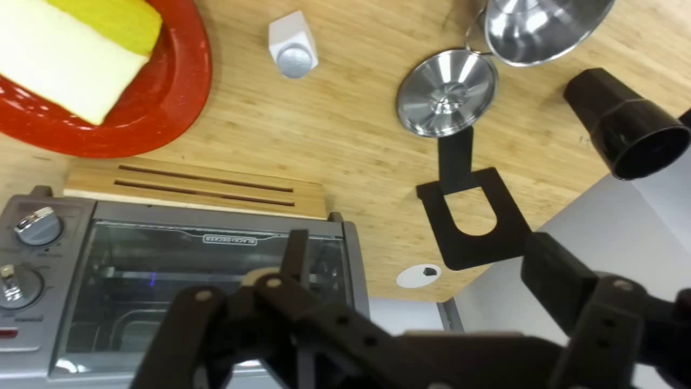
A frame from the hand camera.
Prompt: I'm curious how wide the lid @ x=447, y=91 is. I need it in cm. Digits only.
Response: 12.4

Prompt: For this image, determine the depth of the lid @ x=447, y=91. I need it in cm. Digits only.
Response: 47.5

